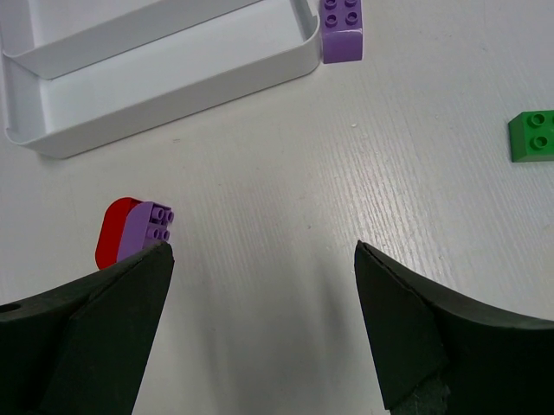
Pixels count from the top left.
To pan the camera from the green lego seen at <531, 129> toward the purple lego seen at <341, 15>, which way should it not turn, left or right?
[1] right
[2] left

[1] right

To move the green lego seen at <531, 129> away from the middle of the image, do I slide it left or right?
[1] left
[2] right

[2] right

